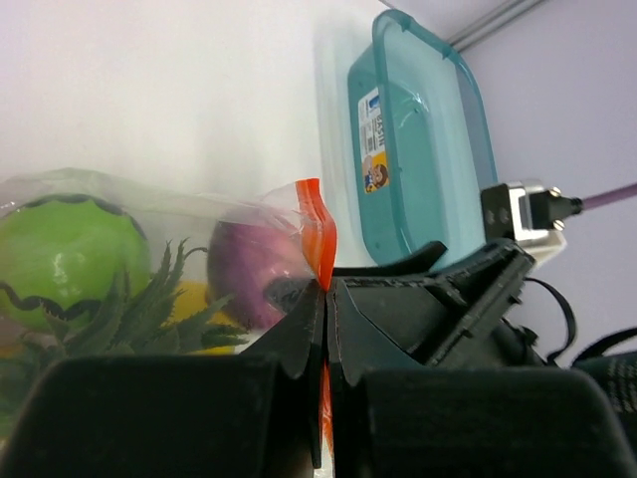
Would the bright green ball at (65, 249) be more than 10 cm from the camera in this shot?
yep
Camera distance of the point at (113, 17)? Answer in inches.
approximately 13.4 in
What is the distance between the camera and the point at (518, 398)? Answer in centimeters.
approximately 3.2 cm
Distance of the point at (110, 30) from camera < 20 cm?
nope
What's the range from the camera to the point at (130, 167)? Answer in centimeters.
approximately 32.1 cm
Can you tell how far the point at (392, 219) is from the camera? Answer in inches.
approximately 16.4 in
